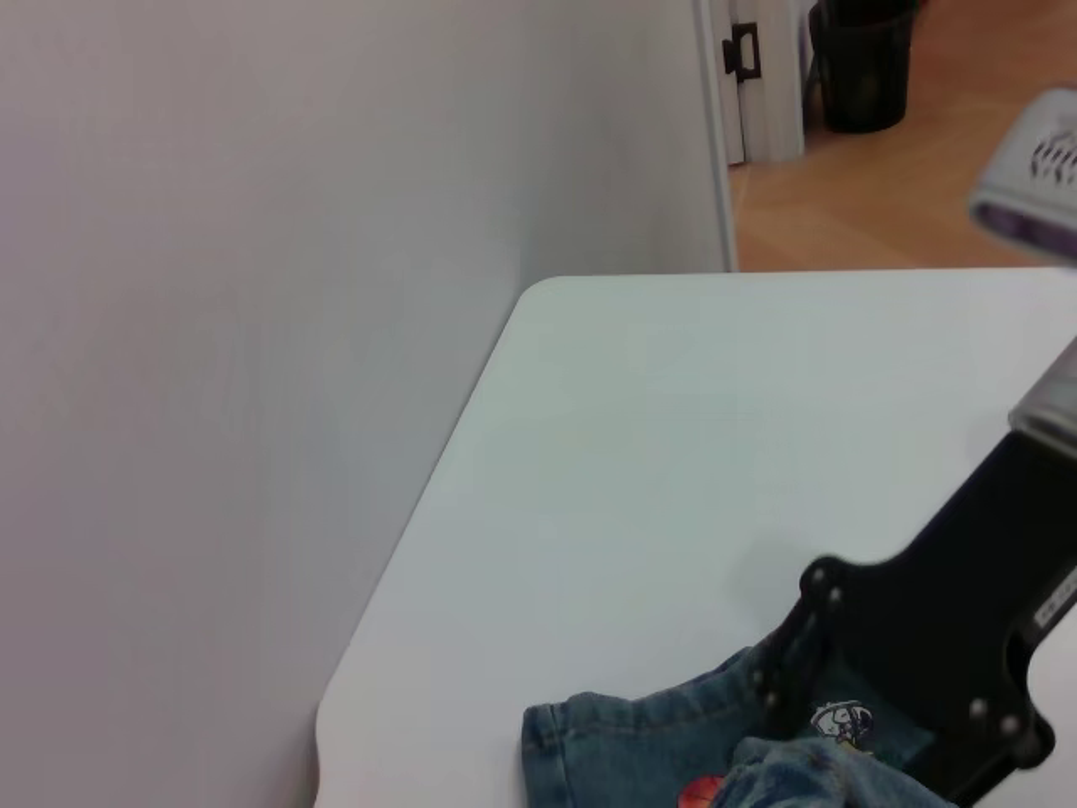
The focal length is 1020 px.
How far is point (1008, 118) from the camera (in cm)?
209.1
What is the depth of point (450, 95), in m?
0.65
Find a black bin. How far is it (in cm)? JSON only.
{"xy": [862, 41], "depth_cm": 206.0}
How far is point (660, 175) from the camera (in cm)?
115.0
